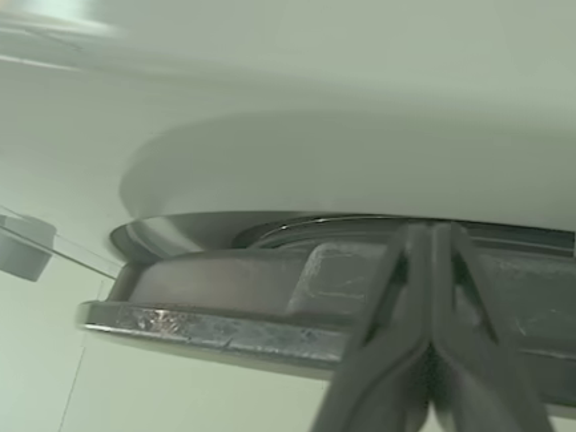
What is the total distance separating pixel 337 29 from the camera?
0.130 m

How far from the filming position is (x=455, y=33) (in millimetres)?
126

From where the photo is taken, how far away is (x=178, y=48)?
5.29 inches

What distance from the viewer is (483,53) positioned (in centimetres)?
12.5

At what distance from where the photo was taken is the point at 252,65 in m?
0.132

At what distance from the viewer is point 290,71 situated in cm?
13.0

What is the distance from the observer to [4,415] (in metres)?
1.329
